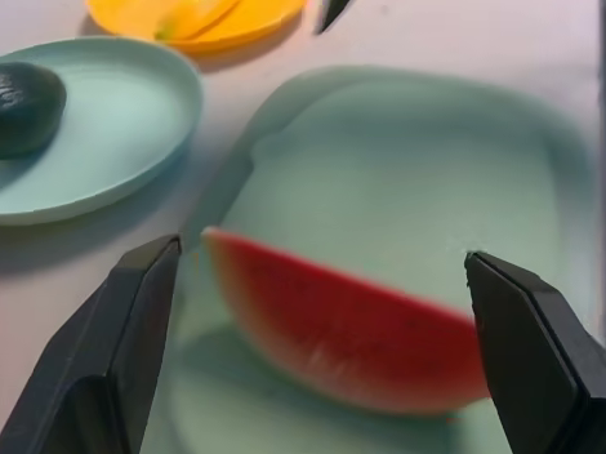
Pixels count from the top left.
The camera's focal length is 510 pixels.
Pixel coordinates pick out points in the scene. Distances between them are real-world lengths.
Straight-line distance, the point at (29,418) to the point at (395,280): 21.2 centimetres.
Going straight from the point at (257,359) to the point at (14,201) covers 18.2 centimetres.
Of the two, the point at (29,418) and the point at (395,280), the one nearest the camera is the point at (29,418).
